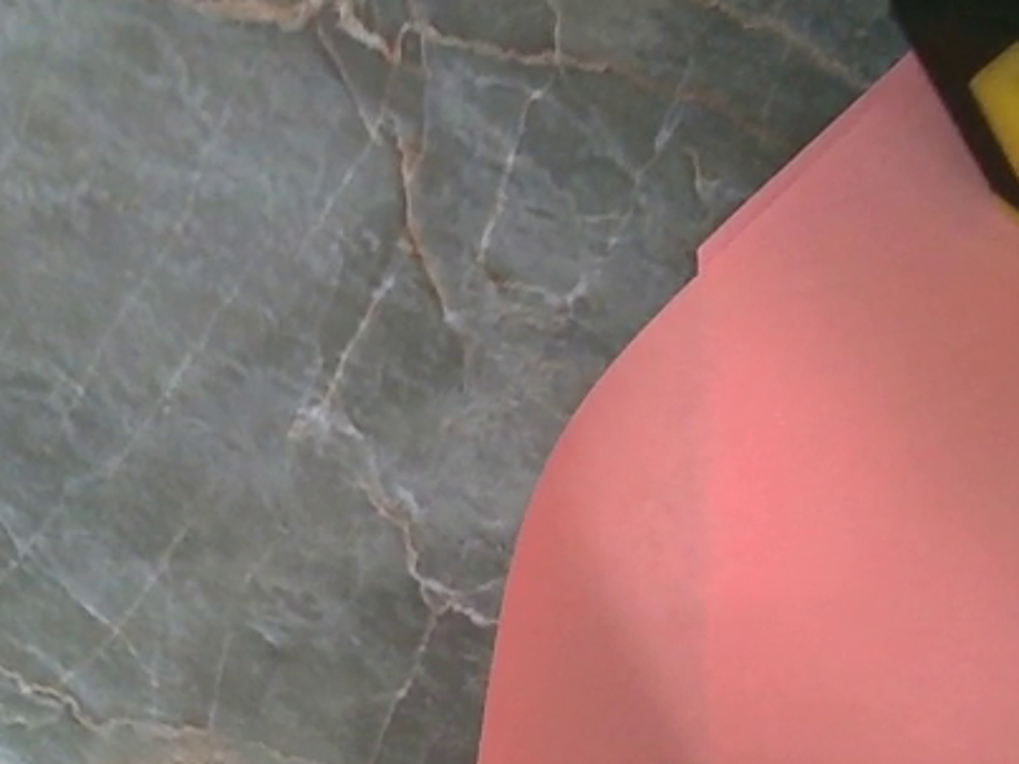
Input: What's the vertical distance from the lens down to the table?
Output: It's 117 mm up.
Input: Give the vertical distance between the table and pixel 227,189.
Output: It's 0 mm up.
